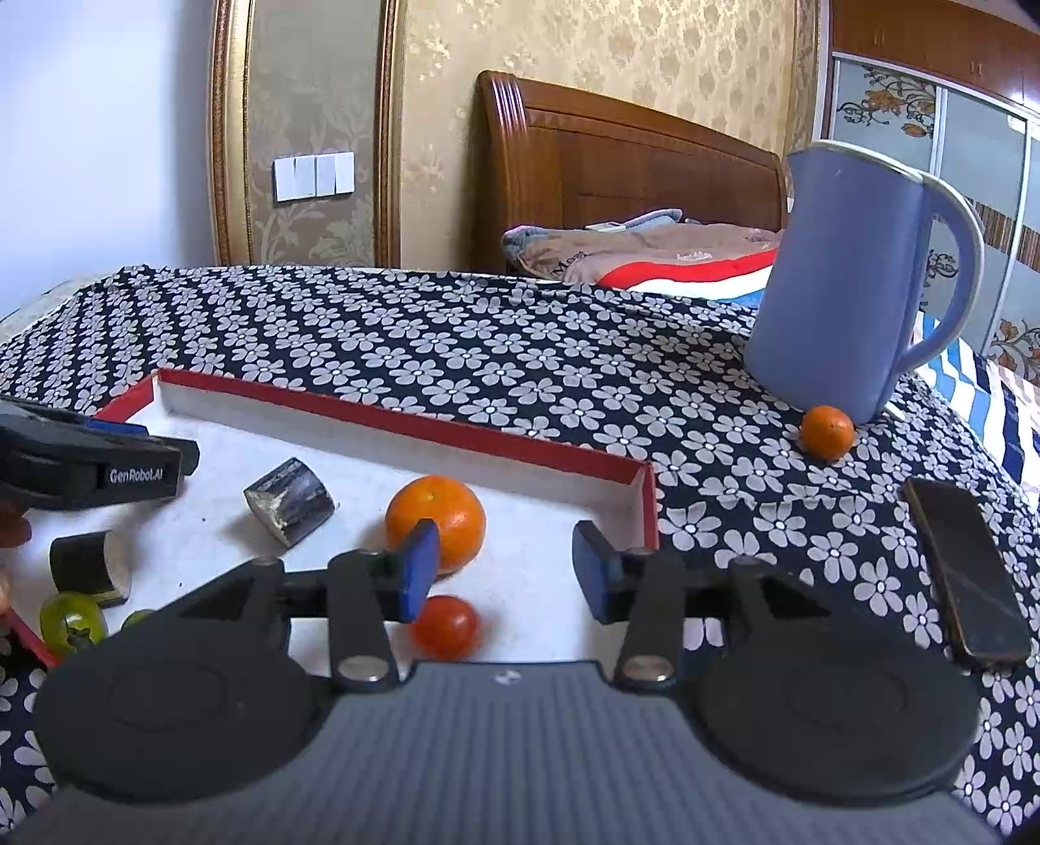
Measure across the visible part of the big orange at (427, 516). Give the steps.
Actual span ≈ 4.2 cm
Opposite edges: (393, 498), (481, 544)
Span in the image = √((481 − 393)² + (544 − 498)²) = 99 px
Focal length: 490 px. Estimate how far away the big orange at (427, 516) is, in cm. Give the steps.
Depth = focal length × actual span ÷ span in the image = 490 × 4.2 ÷ 99 = 20.8 cm
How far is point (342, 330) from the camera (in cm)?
42.4
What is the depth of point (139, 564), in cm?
18.2
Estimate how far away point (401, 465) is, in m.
0.258
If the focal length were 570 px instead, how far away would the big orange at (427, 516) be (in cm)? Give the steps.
Depth = focal length × actual span ÷ span in the image = 570 × 4.2 ÷ 99 = 24.2 cm
